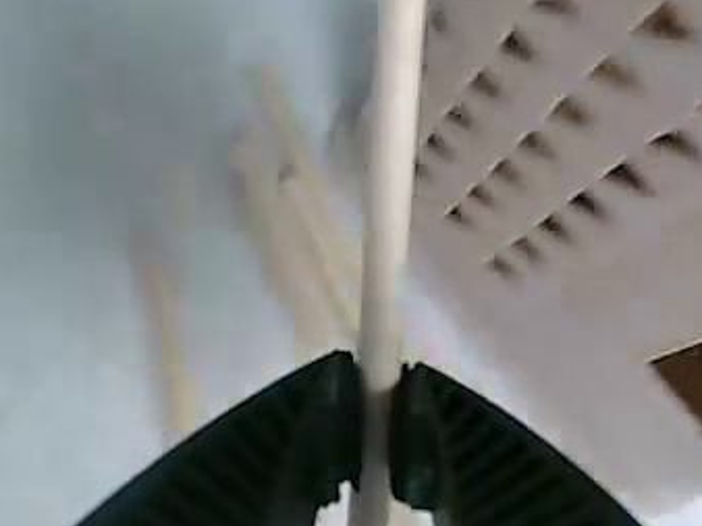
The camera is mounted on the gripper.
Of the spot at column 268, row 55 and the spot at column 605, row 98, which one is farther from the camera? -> the spot at column 268, row 55
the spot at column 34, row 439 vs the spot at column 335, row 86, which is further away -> the spot at column 335, row 86
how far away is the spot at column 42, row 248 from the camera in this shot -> 23.9 cm
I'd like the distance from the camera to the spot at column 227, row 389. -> 24.1 cm
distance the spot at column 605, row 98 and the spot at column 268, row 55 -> 12.7 cm
